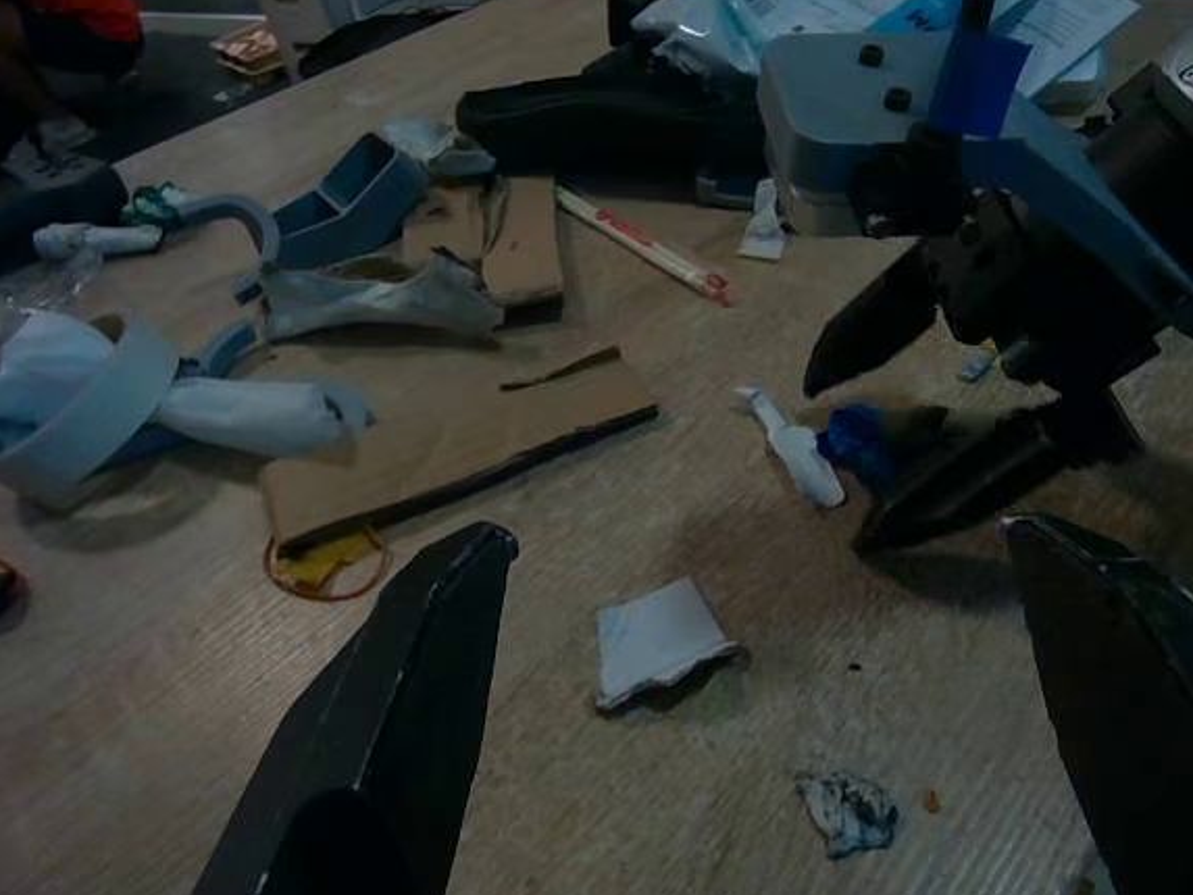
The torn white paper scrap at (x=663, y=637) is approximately 37 mm in width.
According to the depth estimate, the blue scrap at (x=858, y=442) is 289 mm from the camera.
